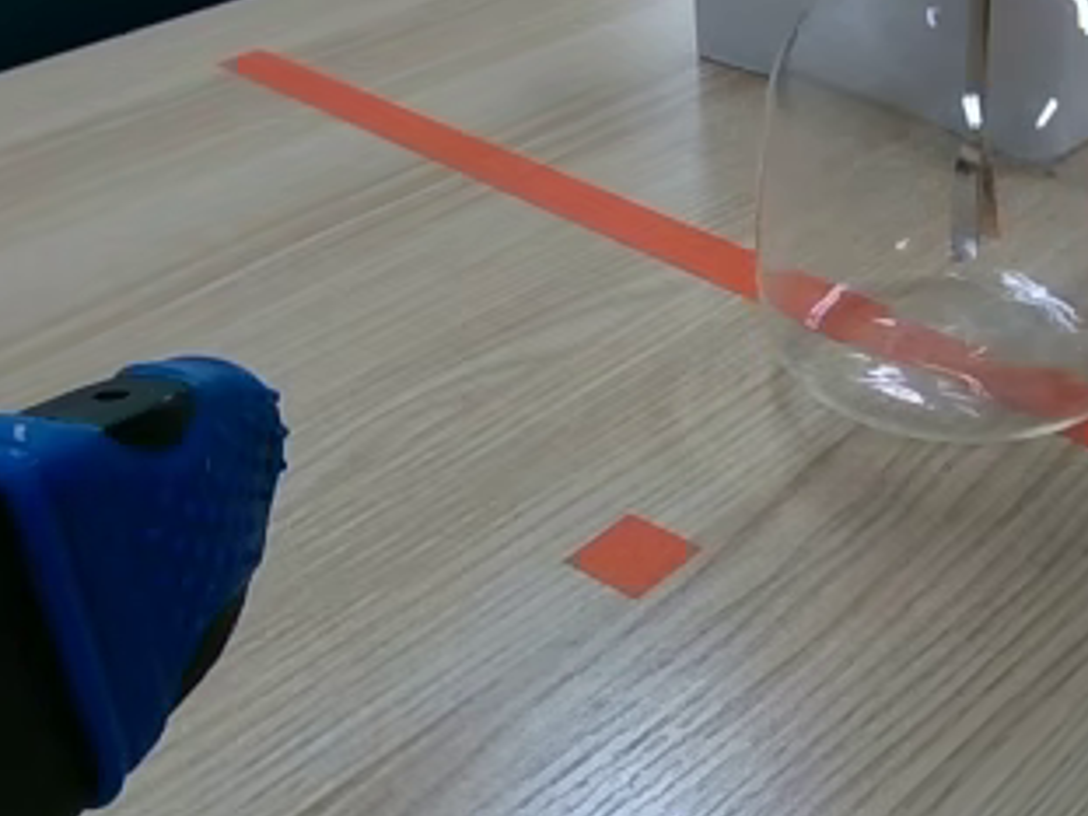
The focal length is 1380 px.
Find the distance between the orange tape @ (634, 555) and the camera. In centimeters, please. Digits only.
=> 28.2
